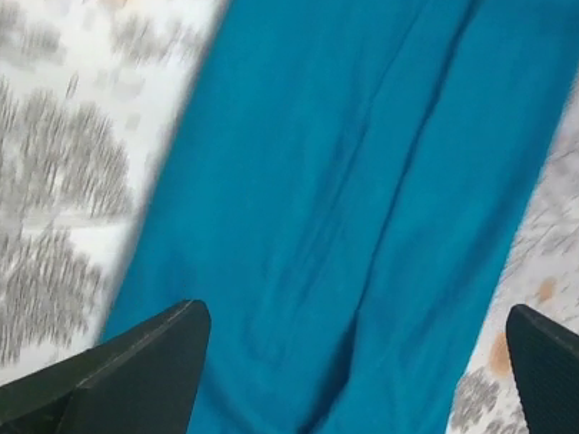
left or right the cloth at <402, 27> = right
